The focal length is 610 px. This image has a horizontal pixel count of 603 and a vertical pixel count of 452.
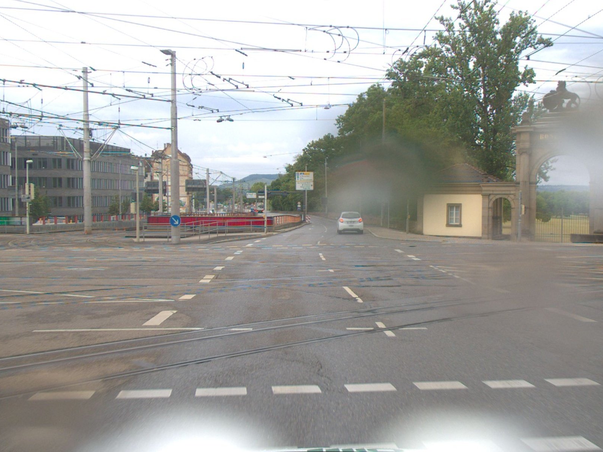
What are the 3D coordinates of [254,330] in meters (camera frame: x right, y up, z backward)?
(-0.66, -1.41, -8.61)

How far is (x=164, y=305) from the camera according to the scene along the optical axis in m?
11.0

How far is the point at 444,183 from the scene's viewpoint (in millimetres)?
48483

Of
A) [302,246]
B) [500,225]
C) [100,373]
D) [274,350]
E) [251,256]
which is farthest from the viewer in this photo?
[500,225]

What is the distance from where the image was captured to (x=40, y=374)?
608 centimetres

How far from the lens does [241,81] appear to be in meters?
19.4

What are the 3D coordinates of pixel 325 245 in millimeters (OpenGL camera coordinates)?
(1084, -851, -27735)

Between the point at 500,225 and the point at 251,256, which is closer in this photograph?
the point at 251,256

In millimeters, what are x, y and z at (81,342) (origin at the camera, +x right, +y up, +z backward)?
(-2693, -1361, -7586)

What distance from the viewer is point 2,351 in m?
7.10

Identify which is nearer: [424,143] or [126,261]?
[126,261]

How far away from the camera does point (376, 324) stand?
904 centimetres

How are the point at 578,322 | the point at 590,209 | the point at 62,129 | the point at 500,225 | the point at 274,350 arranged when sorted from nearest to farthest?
the point at 274,350, the point at 578,322, the point at 590,209, the point at 62,129, the point at 500,225

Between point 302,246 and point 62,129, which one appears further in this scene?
point 62,129

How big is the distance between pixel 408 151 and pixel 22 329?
4865 cm

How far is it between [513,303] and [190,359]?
6867 mm

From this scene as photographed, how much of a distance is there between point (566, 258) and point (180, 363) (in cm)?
1890

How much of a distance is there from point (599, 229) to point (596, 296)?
32223 mm

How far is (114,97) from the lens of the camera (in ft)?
98.9

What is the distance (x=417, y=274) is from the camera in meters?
16.5

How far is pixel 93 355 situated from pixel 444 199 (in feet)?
145

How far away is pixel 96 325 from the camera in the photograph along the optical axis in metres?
8.79

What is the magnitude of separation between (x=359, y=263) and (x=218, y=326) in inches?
447
